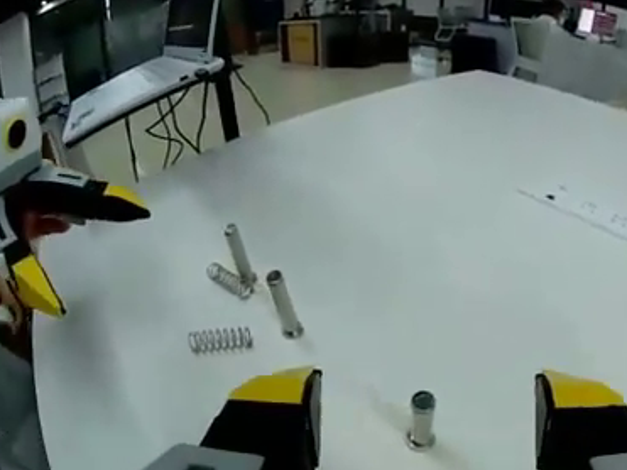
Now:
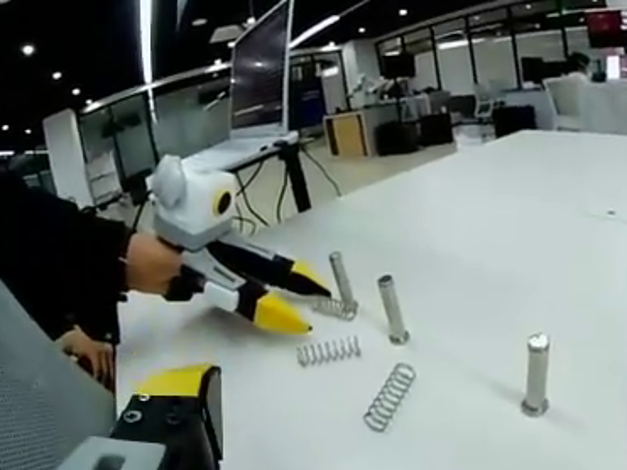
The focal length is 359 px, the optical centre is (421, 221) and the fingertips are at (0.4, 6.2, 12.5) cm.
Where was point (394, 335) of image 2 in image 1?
[287, 329]
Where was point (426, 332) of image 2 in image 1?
[321, 325]
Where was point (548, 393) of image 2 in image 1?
[434, 430]
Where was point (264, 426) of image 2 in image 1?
[151, 423]
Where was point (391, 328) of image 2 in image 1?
[283, 322]
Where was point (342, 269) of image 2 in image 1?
[239, 244]
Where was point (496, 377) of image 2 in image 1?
[385, 395]
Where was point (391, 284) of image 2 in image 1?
[280, 282]
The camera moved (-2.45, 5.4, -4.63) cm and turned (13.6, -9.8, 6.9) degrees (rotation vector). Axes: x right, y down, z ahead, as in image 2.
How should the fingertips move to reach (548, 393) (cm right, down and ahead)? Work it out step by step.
Match in image 1: (434, 430)
Lens distortion: significant, but it mostly cancels in the depth
Corrected for the turn = (434, 430) rotated by (-13.6, 9.8, -6.9) degrees = (543, 567)
Disparity in y = 567 - 393 = 174 px
Pixels from centre = 567 - 221 = 346 px
Depth = (focal length * move down - pixels from centre * move ahead) / disparity = (359 * 5.4 - 346 * (-4.63)) / 174 = (1938.6 - (-1601.98)) / 174 = 3540.58 / 174 = 20.3 cm
Right of the camera: about 8.2 cm
Down from the camera: about 11.1 cm
Offset = (right, down, depth) - fingertips = (8.2, 11.1, 20.3) - (0.4, 6.2, 12.5) = (7.8, 4.9, 7.8) cm
Would the fingertips close on that exact spot? no
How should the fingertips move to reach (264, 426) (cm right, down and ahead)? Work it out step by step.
Match in image 1: (151, 423)
Lens distortion: too large to triangulate
Depth by eye: about 20.2 cm
Right of the camera: about -10.9 cm
Down from the camera: about 14.3 cm
Offset = (right, down, depth) - fingertips = (-10.9, 14.3, 20.2) - (0.4, 6.2, 12.5) = (-11.3, 8.1, 7.7) cm
Would the fingertips close on that exact spot? no
